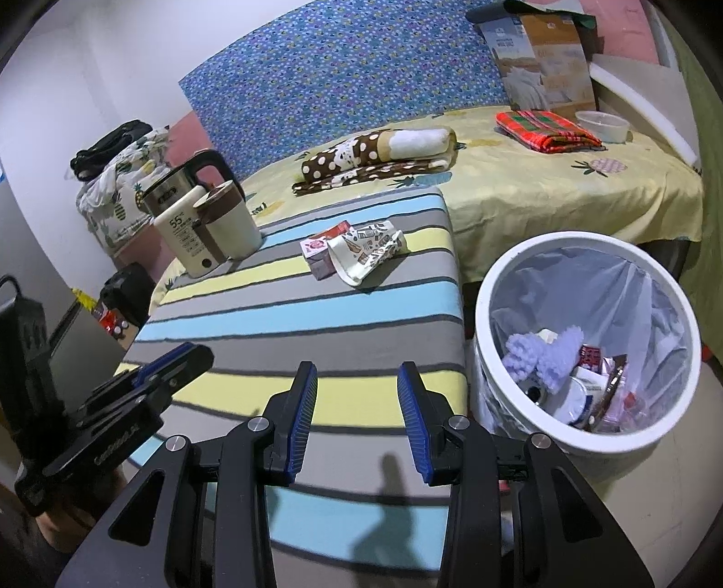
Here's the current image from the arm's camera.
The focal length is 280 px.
Range to point (467, 412)? 7.3 in
Depth of point (529, 235) from the viewer? 20.5 in
How far does the camera sit from point (364, 125)? 50.3 in
Tell me the distance between the camera and point (562, 270). 10.6 in
From the camera's point of view, which is nearer: point (176, 189) or point (482, 369)? Point (482, 369)
